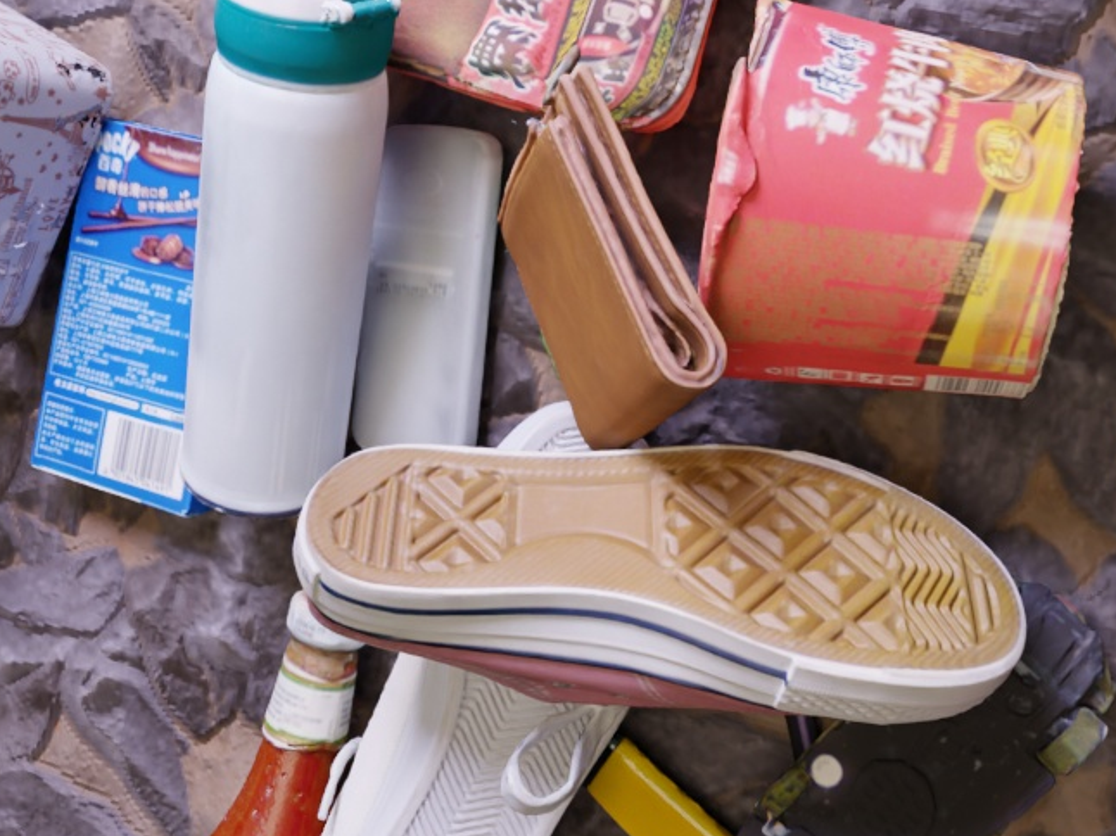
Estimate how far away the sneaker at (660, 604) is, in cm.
54.0
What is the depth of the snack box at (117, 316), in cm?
68.2
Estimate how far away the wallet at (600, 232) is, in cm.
52.8
